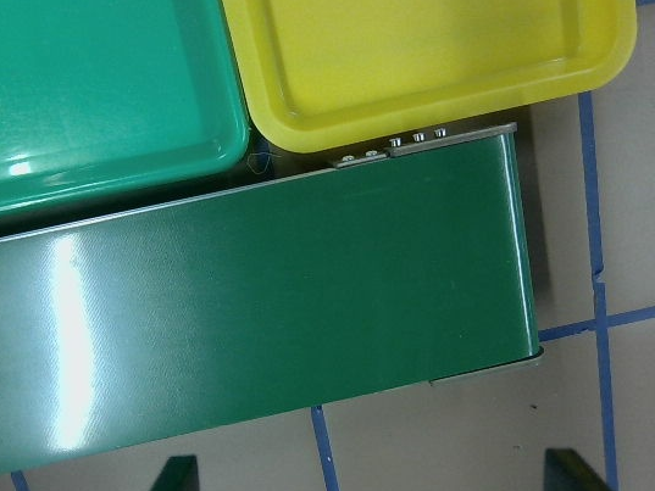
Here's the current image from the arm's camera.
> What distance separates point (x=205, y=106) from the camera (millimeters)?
Roughly 393 millimeters.
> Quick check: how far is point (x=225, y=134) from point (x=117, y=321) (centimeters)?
Straight line: 14.0 centimeters.
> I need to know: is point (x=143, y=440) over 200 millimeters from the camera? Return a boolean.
True
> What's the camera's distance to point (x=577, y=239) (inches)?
Maybe 17.3 inches.
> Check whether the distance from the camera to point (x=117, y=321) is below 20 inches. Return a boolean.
True
